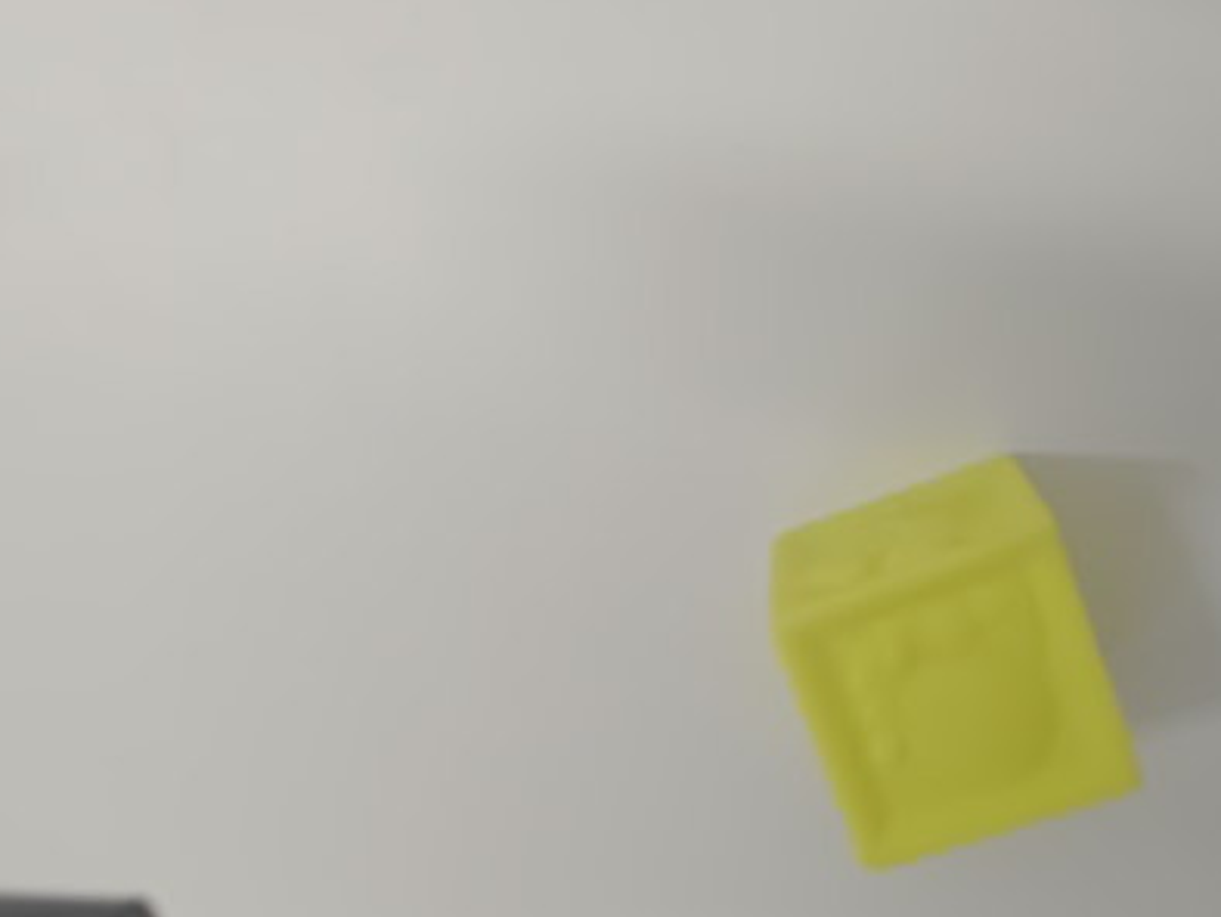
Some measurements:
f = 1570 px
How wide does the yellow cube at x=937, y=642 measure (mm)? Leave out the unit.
54
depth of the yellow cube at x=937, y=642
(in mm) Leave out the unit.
283
